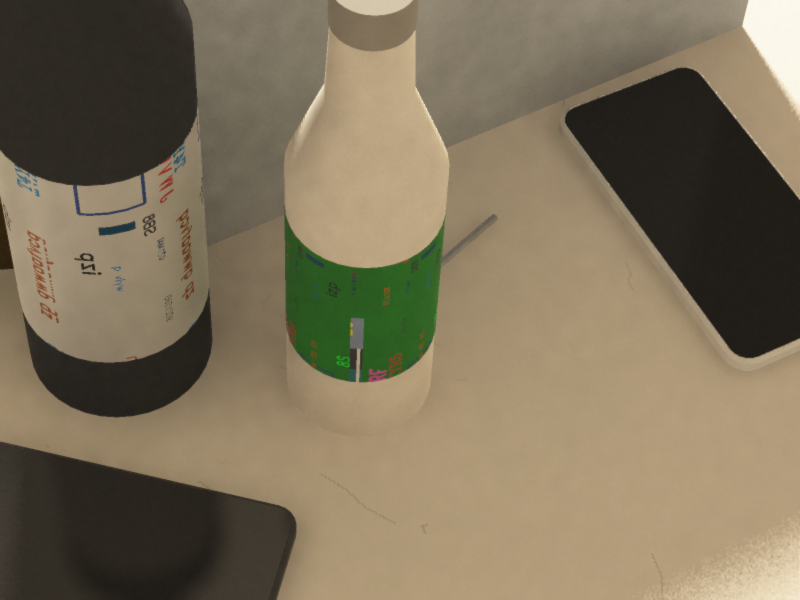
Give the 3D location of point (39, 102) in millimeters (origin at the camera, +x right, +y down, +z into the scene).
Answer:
(-121, -66, 700)

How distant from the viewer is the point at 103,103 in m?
0.70

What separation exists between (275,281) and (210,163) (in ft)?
0.21

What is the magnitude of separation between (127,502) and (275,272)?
0.433 feet

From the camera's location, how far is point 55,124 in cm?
70.5

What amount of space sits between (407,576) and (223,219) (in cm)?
18.2

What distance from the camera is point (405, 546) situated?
822 mm

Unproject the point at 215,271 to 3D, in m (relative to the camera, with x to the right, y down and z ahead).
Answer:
(-0.079, -0.012, 0.898)

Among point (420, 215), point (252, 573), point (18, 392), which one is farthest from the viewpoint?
point (18, 392)

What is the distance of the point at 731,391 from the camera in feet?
2.86

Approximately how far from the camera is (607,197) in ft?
3.04

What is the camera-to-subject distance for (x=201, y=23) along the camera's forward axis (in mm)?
795

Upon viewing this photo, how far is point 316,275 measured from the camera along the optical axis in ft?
2.53

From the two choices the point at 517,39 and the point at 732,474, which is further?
the point at 517,39

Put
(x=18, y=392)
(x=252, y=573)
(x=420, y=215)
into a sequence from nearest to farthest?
(x=420, y=215)
(x=252, y=573)
(x=18, y=392)

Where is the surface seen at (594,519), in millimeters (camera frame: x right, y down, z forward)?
(78, 88, 833)

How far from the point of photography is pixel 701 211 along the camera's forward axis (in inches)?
36.07

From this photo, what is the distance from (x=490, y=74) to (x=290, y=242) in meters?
0.18

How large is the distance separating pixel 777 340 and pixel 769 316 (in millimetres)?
12

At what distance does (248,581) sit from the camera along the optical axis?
2.629 ft

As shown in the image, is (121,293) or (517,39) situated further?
(517,39)

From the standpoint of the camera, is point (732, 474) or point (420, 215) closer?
point (420, 215)

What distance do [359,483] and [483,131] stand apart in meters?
0.19
